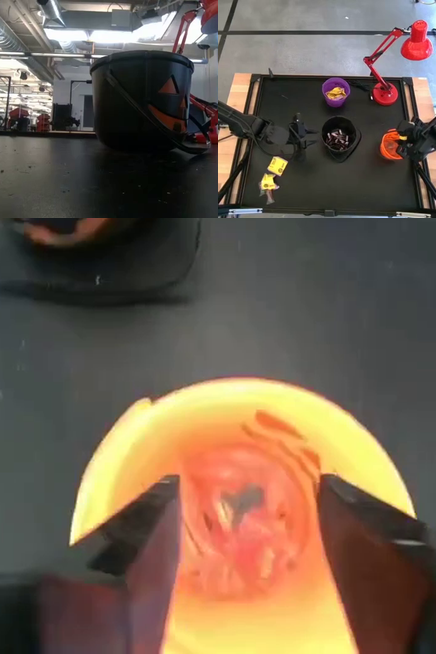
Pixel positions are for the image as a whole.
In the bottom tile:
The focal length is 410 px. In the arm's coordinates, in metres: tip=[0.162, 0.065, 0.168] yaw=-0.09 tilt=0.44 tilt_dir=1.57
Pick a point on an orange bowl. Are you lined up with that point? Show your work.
Orange bowl: pixel (241, 509)
Where the gripper would land: (240, 471)
Gap right in the image ≈ 0.001 m
Gap up in the image ≈ -0.026 m
Image right, in the arm's axes = (cos(yaw), sin(yaw)) = (cos(-0.09), sin(-0.09)) = (0.996, -0.090)
Image up, in the arm's axes = (-sin(yaw), cos(yaw)) = (0.090, 0.996)
Move = gap right × image right + gap up × image up = 0.001 × (0.996, -0.090) + (-0.026) × (0.090, 0.996) = (-0.001, -0.026) m
Target = tip + move = (0.162, 0.065) + (-0.001, -0.026) = (0.161, 0.039) m
Distance to move = √((-0.001)² + (-0.026)²) = 0.026 m
Lined up (within 0.02 m)? 0.026 ≥ 0.02, so no
